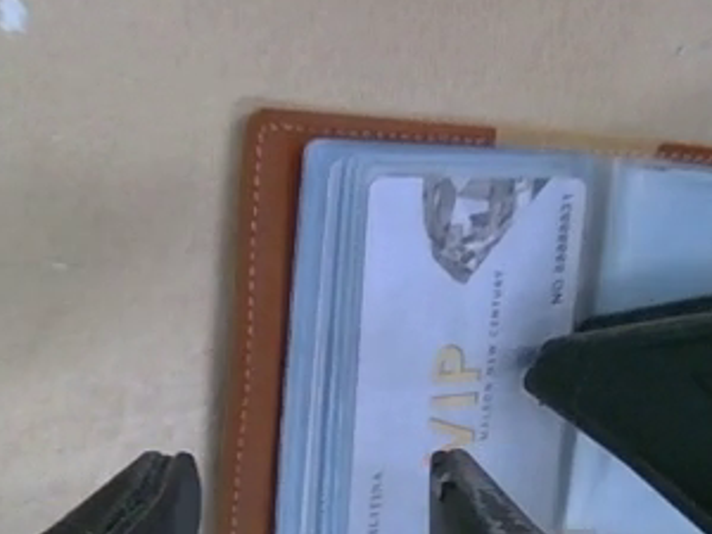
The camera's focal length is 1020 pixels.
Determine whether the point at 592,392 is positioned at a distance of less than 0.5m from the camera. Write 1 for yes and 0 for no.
1

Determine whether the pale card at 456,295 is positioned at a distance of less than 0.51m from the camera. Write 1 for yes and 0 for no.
1

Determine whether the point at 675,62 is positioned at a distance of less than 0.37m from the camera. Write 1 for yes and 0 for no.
1

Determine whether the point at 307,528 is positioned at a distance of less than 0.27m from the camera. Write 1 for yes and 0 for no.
1

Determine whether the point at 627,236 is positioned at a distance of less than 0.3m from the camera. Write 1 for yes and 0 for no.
1

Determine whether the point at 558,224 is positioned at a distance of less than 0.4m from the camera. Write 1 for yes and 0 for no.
1

